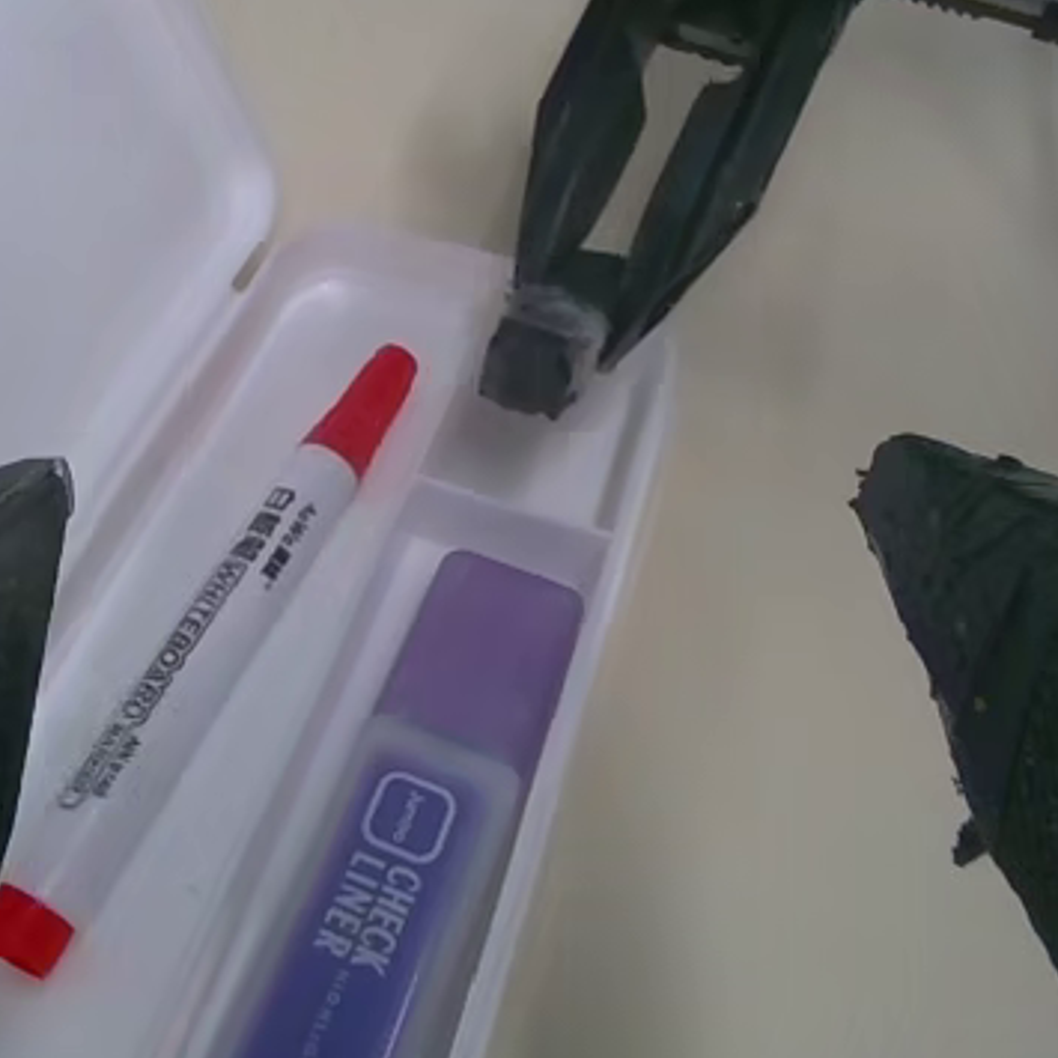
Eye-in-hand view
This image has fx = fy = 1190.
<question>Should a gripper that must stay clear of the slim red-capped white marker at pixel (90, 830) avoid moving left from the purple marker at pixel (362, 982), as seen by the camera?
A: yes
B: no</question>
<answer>A</answer>
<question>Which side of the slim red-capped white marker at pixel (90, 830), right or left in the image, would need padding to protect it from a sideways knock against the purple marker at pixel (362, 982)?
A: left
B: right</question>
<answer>B</answer>
